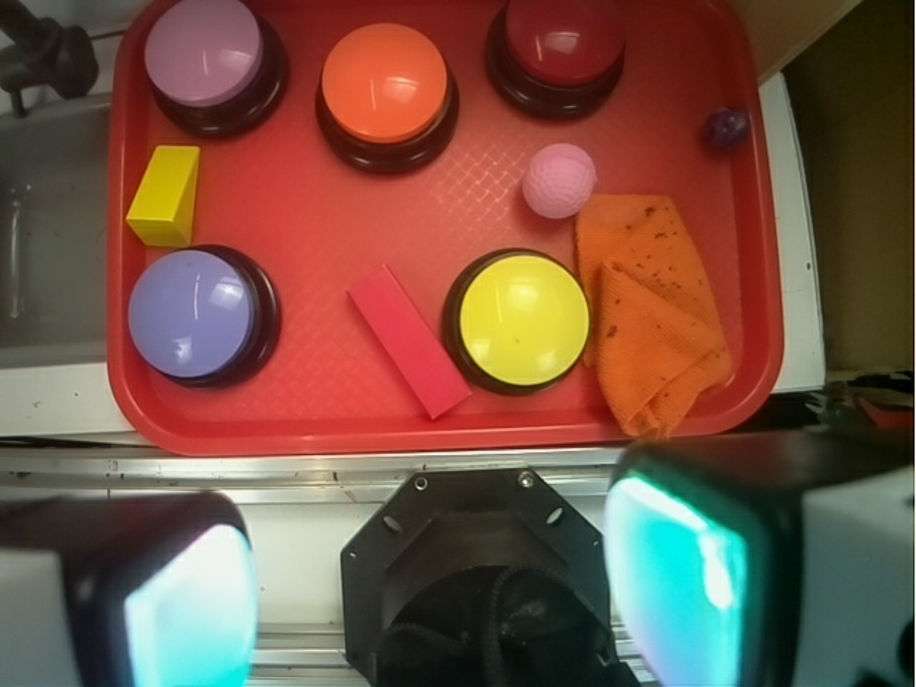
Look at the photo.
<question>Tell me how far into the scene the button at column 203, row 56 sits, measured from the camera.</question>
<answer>25.2 centimetres.</answer>
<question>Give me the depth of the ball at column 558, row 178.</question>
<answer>25.4 centimetres.</answer>
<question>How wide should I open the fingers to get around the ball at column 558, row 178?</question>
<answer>3.7 centimetres.</answer>
